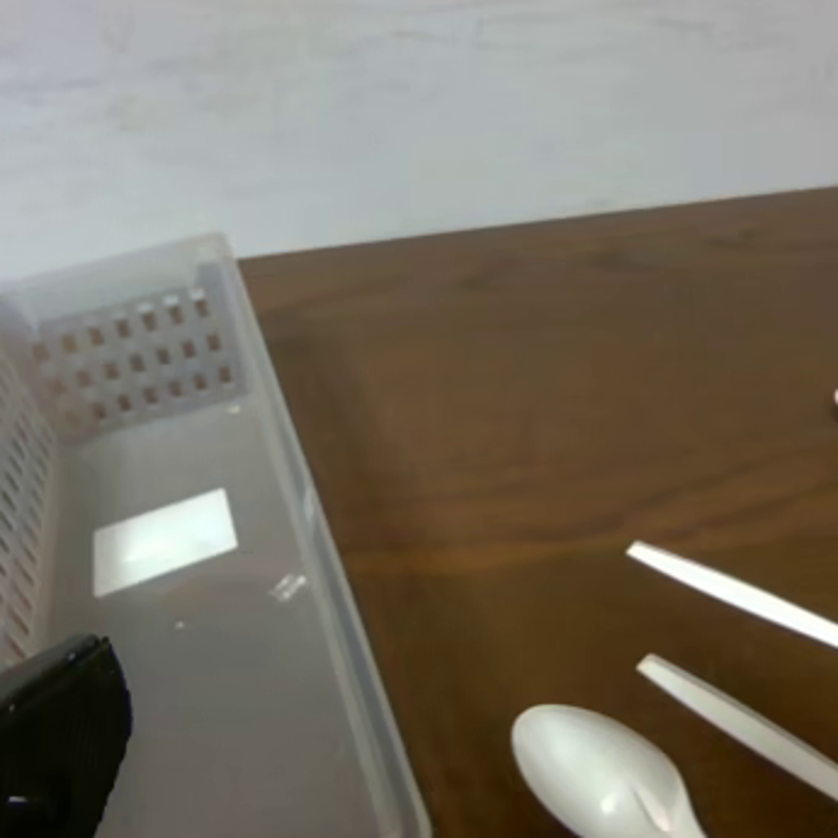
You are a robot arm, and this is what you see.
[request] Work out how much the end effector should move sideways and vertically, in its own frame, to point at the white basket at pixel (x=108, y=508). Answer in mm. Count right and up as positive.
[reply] -180, -128
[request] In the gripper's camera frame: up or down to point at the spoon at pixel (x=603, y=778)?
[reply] down
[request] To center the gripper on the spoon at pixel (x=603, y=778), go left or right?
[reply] right
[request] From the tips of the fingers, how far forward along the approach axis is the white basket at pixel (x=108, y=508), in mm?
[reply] 249
